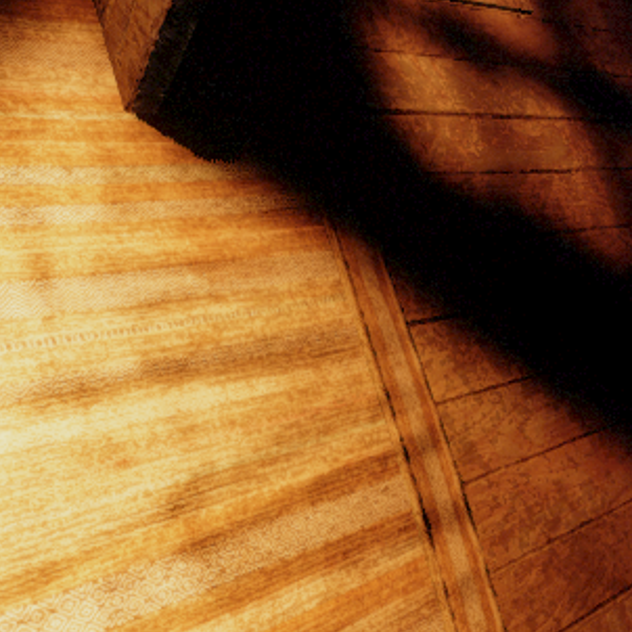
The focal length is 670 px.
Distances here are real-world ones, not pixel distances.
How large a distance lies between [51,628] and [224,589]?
13.6 inches

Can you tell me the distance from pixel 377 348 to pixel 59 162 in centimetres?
92

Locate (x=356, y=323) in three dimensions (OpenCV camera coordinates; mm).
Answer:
(118, 21, 1855)

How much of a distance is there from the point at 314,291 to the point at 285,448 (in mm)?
440

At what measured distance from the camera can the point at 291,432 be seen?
5.42 ft

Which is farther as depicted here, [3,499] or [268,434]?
[268,434]

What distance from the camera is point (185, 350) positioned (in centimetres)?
160

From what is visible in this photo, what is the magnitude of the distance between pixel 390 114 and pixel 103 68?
0.94 meters

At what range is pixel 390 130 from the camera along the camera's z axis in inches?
88.0

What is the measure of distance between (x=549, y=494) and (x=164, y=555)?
1.21 m

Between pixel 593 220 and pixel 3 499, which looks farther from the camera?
pixel 593 220

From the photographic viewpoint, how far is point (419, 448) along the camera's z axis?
1822 millimetres

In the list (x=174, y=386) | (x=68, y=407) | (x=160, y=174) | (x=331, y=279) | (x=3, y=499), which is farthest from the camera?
(x=331, y=279)

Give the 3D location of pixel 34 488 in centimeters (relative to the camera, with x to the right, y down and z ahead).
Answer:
(-55, 34, 136)

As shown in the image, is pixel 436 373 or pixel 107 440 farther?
pixel 436 373

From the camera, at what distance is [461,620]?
67.0 inches

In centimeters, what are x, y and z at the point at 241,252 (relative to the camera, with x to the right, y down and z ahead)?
(-19, -16, 176)

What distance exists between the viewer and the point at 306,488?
5.31 feet

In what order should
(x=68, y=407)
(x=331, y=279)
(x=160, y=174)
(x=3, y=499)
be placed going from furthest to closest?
(x=331, y=279)
(x=160, y=174)
(x=68, y=407)
(x=3, y=499)

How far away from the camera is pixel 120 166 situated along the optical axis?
1686 millimetres

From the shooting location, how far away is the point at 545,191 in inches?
99.3

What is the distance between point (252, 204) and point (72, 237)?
1.56ft

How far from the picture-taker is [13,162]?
5.15ft
